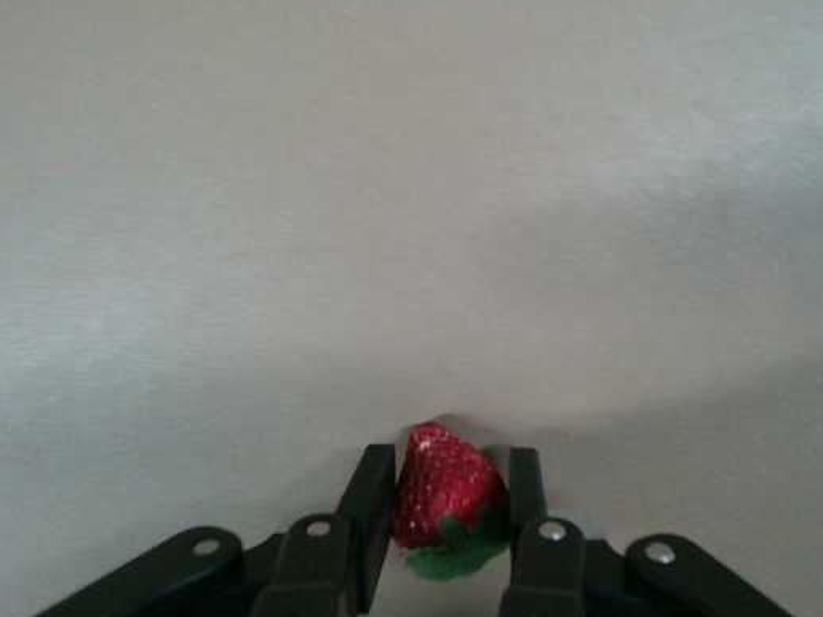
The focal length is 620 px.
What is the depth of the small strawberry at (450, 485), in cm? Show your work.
Real span: about 3.4 cm
Endpoints: (450, 430), (450, 577)
Span in the image = 577 - 430 = 147 px
Distance from the camera = focal length * real span / span in the image = 620 * 3.4 / 147 = 14.3 cm
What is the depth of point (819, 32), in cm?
16.9
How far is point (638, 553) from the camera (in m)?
0.110
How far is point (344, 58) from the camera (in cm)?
16.7
